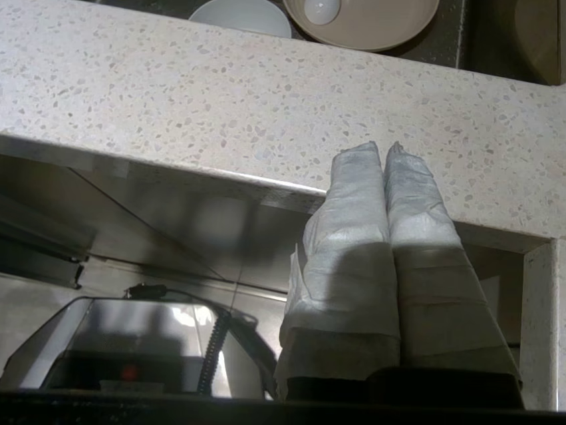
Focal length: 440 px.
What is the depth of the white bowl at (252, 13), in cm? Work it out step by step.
Real size ~ 10.3 cm
Edge pixels: (203, 5), (287, 19)
Size in the image = sqrt((287 - 203)**2 + (19 - 5)**2) = 85 px
Distance from the camera = focal length * real size / size in the image = 440 * 10.3 / 85 = 53.3 cm
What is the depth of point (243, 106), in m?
0.267
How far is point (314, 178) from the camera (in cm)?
25.3
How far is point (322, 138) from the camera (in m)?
0.262
